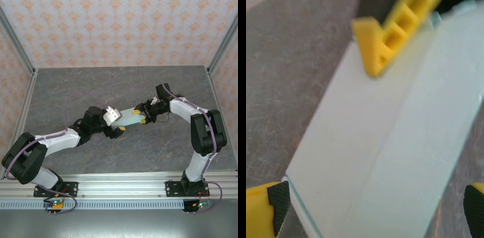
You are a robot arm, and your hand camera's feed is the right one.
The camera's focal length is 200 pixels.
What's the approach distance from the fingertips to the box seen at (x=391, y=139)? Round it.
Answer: Around 2 cm
